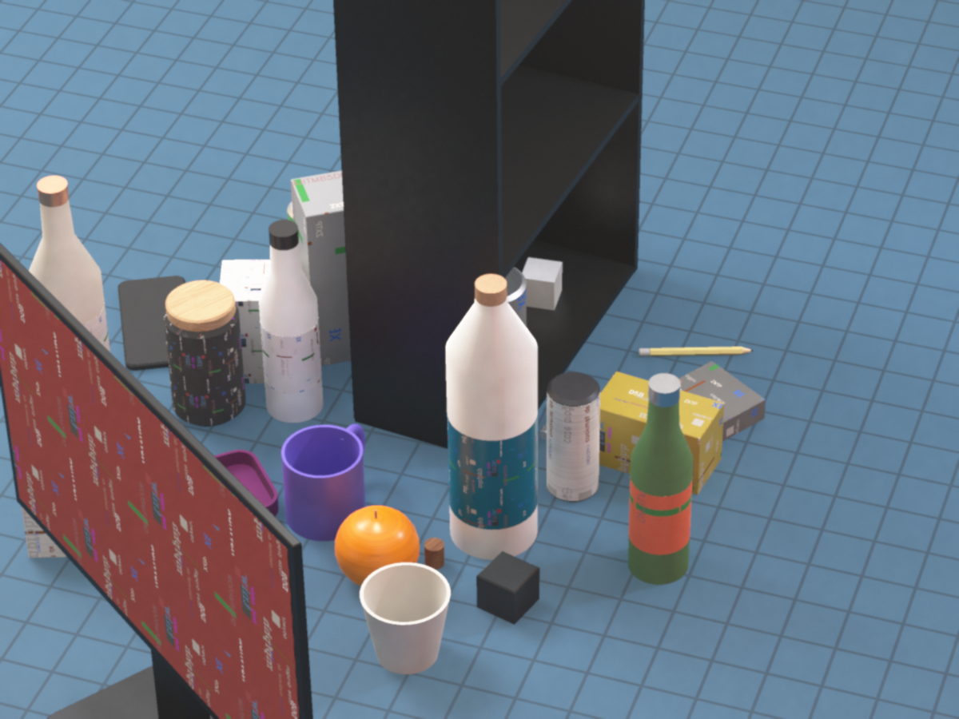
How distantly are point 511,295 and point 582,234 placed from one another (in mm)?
251

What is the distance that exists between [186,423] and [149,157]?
0.50 metres

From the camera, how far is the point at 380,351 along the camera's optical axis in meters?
3.05

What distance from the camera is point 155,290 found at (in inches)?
129.71

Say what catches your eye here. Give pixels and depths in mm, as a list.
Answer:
- bottle (289, 331): 3049 mm
- cube (543, 283): 3237 mm

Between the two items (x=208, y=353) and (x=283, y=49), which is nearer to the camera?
(x=208, y=353)

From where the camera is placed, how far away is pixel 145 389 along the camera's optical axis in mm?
2448

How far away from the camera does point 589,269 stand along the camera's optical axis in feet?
10.87

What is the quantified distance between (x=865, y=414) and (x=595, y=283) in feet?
1.16

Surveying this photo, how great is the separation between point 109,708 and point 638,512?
54.0cm

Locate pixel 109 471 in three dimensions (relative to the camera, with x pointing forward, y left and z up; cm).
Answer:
(257.5, 32.0, -9.7)

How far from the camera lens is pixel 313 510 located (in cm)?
295.4

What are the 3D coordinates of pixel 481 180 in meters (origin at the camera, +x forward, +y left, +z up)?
(2.854, -0.002, 0.172)

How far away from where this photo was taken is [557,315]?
324.8 centimetres

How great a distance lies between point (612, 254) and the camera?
10.896 feet

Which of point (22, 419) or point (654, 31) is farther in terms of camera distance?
point (654, 31)

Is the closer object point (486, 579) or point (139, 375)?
point (486, 579)

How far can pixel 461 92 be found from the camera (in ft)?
9.19
